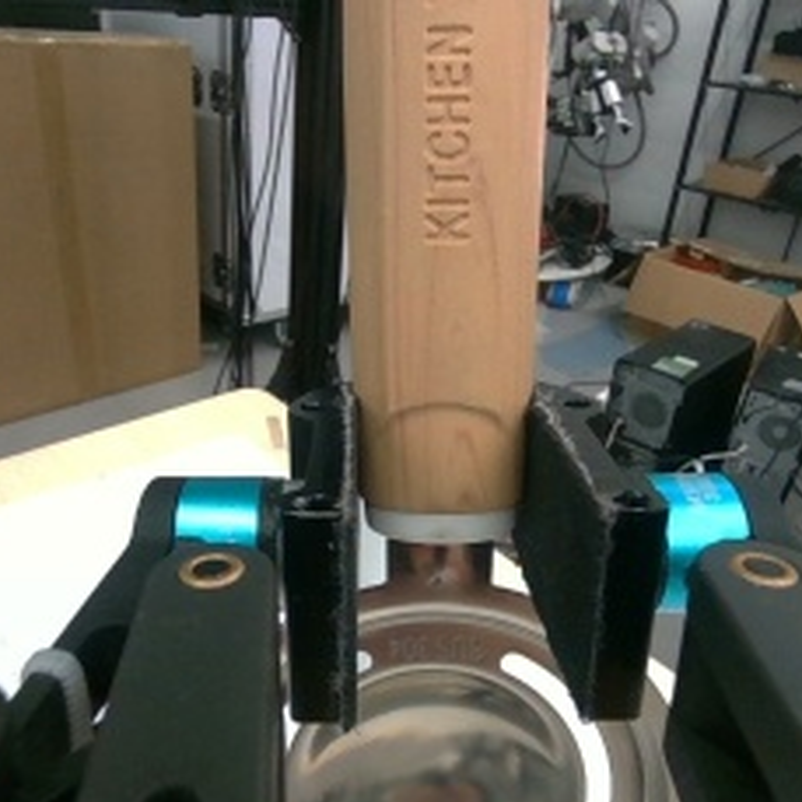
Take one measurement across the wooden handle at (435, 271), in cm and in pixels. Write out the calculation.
Real span ≈ 2.3 cm
Edge pixels: (351, 271), (534, 271)
Span in the image = 534 − 351 = 183 px
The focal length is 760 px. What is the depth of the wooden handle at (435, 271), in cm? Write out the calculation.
Distance = focal length × real span ÷ span in the image = 760 × 2.3 ÷ 183 = 9.6 cm
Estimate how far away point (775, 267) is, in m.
2.44
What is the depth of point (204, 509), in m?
0.08
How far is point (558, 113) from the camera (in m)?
2.75
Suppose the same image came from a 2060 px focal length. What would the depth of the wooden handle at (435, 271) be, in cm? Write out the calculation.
Distance = focal length × real span ÷ span in the image = 2060 × 2.3 ÷ 183 = 25.9 cm
